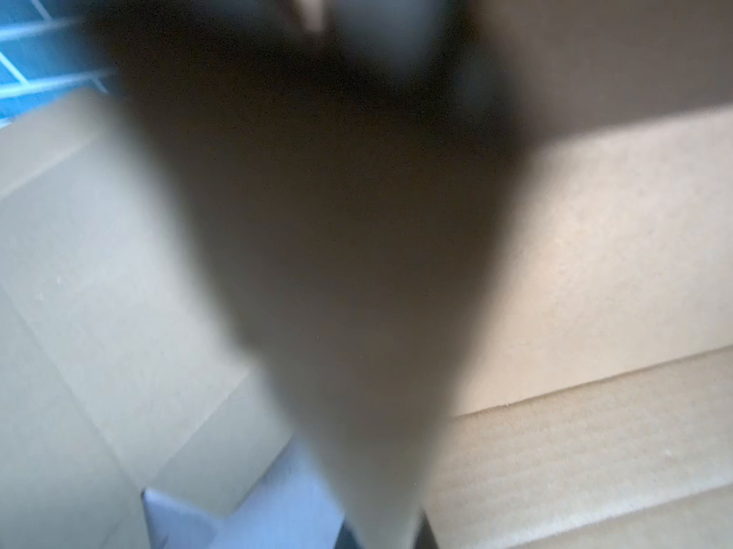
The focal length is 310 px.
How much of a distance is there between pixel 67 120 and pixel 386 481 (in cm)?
42.2

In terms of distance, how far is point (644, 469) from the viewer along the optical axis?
116 mm

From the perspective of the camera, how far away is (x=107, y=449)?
0.16 meters

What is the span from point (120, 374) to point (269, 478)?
0.357 ft

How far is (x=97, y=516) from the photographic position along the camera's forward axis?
5.70 inches

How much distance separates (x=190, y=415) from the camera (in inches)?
6.48

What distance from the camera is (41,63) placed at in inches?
13.80

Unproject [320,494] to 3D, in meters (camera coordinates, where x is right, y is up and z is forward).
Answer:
(-0.021, -0.097, 0.139)

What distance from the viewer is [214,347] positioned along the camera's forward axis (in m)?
0.18

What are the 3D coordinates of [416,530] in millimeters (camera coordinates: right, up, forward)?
(11, -52, 62)

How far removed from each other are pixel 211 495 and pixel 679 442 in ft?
0.69

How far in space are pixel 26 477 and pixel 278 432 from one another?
0.426 ft

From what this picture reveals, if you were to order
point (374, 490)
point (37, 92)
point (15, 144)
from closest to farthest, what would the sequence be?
point (374, 490)
point (15, 144)
point (37, 92)

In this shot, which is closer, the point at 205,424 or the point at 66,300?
the point at 205,424

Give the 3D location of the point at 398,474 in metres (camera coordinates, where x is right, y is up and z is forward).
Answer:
(0.015, -0.085, 0.132)

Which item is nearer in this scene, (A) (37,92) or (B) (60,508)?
(B) (60,508)

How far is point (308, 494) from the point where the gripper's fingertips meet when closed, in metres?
0.07

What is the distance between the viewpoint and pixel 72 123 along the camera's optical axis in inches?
12.73

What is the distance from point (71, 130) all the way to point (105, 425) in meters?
0.29

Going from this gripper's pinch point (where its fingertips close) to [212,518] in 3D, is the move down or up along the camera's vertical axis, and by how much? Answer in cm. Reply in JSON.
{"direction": "down", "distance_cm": 4.8}

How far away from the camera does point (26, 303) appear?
21.6cm

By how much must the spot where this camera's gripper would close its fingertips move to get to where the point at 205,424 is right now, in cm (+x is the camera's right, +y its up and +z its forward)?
(-8.8, -1.6, 7.2)

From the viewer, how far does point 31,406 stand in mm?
178

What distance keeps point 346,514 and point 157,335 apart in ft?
0.49

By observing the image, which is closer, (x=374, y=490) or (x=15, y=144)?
(x=374, y=490)

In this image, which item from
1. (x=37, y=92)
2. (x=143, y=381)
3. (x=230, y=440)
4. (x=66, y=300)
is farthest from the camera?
(x=37, y=92)
